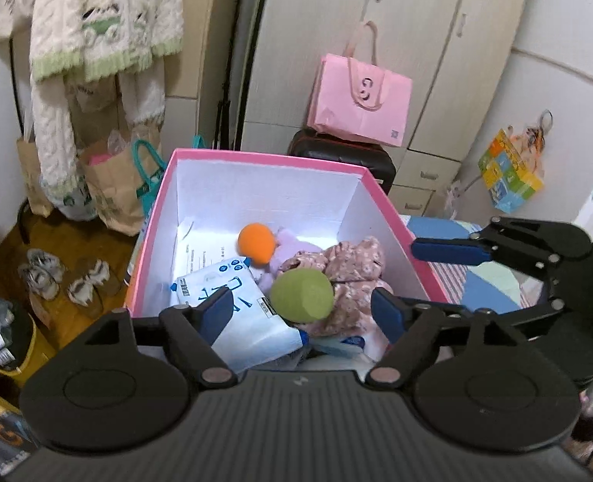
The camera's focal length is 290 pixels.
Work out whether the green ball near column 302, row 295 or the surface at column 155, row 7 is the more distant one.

surface at column 155, row 7

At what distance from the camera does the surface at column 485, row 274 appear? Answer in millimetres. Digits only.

394

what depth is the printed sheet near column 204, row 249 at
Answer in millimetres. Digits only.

308

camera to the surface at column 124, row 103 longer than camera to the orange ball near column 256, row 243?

yes

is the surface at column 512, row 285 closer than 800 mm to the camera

yes

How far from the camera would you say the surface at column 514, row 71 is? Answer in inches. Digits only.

31.3

